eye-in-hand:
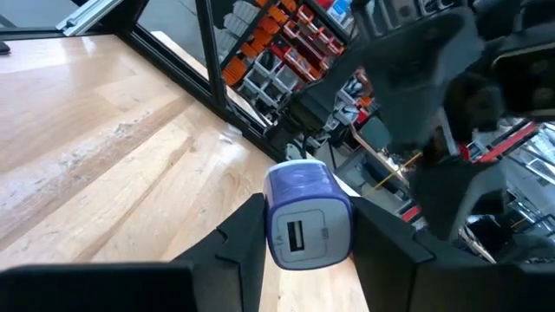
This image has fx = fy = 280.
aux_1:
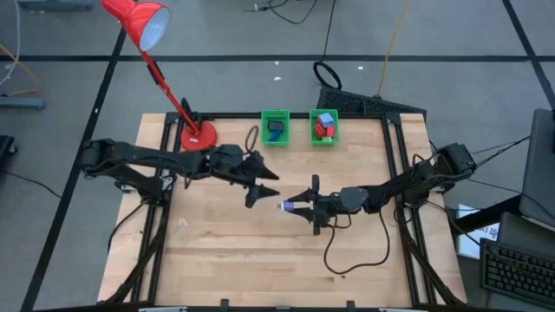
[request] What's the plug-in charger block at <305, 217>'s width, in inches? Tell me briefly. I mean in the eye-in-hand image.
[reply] 1.1 inches, roughly.
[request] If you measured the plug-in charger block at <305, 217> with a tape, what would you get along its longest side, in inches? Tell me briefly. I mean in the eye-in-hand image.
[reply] Somewhere around 1.6 inches.
